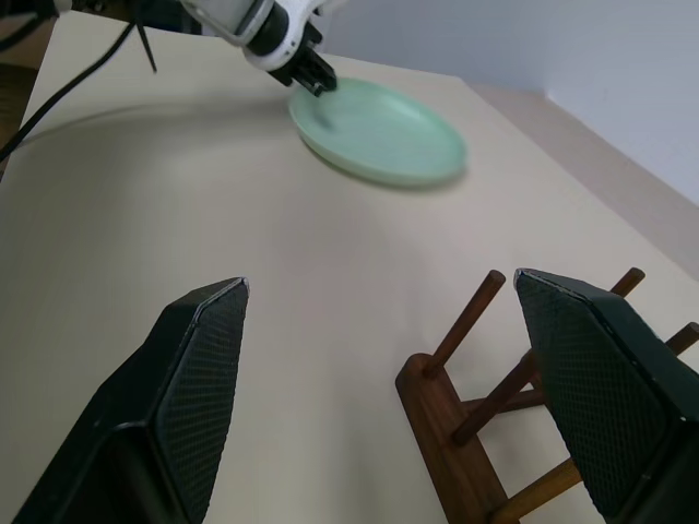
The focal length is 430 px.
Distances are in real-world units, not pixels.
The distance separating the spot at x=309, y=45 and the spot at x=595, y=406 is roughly 39.4 cm.
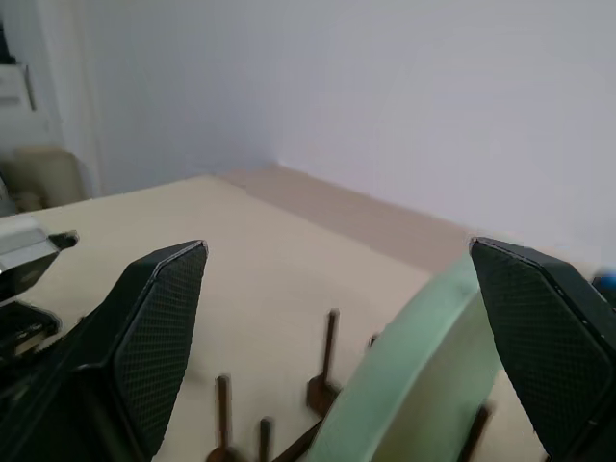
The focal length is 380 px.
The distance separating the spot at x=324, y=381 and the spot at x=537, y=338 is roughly 22.0 cm.
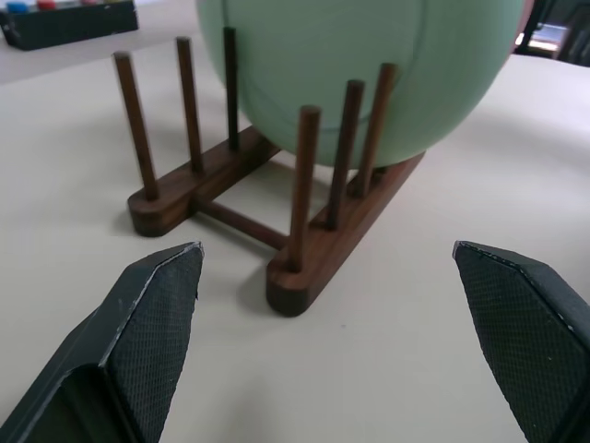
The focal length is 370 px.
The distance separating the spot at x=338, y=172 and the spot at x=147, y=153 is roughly 9.8 cm.
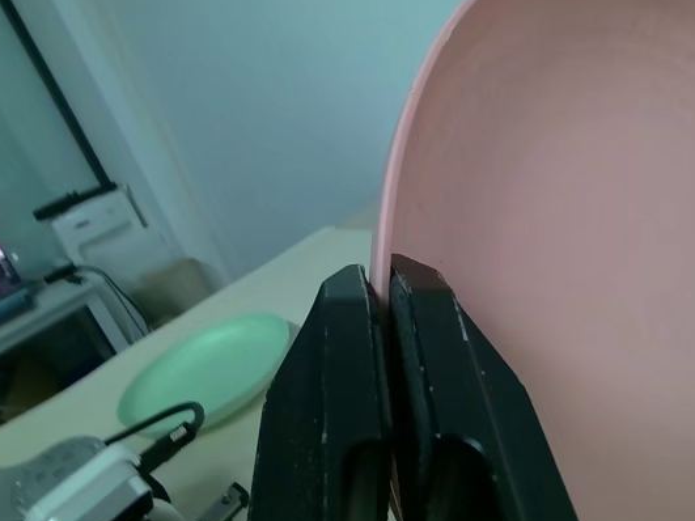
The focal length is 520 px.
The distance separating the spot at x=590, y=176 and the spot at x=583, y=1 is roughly 4.3 cm.
